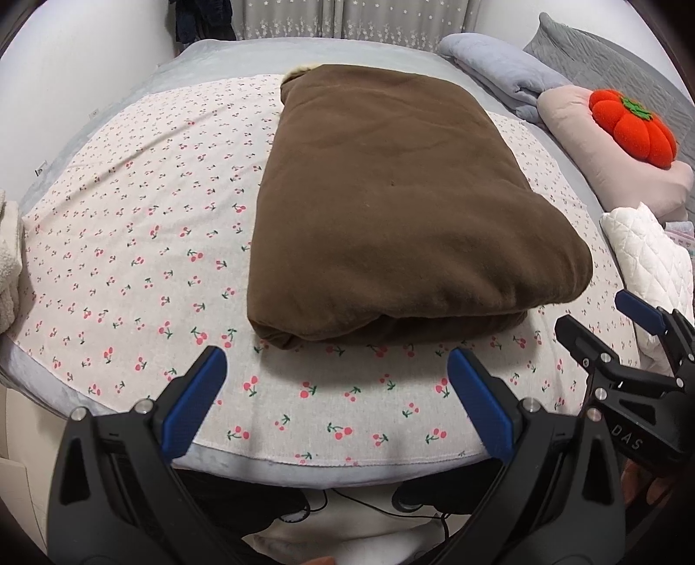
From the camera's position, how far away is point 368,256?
149 millimetres

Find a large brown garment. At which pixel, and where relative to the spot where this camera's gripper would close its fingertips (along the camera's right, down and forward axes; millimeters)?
(391, 209), offset (35, -77, 30)

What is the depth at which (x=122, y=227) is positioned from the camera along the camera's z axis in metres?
0.260

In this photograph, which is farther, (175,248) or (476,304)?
(175,248)

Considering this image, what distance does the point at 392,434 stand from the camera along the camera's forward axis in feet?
0.570

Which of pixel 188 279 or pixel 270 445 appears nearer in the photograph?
pixel 270 445

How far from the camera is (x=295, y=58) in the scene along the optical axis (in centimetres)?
67.1

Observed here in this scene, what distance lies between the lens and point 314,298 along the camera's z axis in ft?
0.496

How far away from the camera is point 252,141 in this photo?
0.361m

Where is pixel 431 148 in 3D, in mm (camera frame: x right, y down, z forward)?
(81, -108, 198)

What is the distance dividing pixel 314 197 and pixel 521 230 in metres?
0.142

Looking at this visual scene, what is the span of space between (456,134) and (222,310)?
27.2 cm

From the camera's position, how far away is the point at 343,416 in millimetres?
180

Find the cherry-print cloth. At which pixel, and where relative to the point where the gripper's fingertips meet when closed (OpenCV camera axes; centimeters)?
(130, 261), offset (-23.3, -5.2, 10.6)

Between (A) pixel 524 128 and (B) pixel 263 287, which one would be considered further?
(A) pixel 524 128

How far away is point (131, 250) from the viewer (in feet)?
0.802

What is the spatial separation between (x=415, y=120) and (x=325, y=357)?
0.232m

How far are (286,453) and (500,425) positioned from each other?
6.20 inches

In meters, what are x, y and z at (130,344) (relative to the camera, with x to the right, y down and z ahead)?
(-0.194, 0.064, 0.190)
